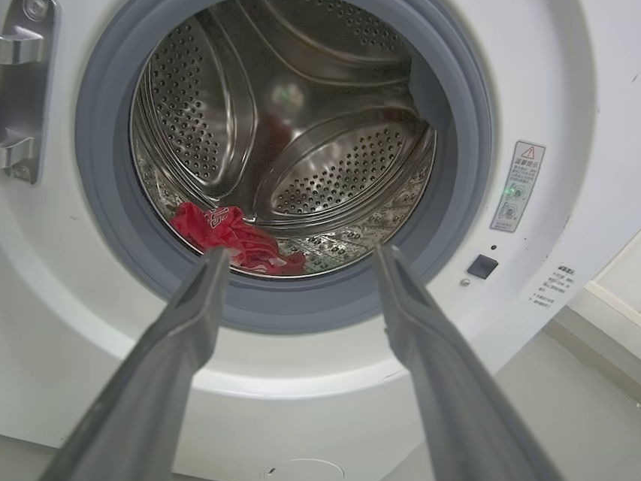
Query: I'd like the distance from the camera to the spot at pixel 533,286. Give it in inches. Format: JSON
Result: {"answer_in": 14.3}
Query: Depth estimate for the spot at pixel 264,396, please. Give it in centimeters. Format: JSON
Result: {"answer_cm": 42.8}
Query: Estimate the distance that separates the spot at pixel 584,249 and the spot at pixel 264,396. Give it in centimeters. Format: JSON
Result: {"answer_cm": 36.1}
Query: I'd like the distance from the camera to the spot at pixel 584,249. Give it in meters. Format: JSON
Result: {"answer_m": 0.344}
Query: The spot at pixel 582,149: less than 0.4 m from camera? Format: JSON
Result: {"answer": true}
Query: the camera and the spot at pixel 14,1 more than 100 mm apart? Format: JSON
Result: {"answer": true}
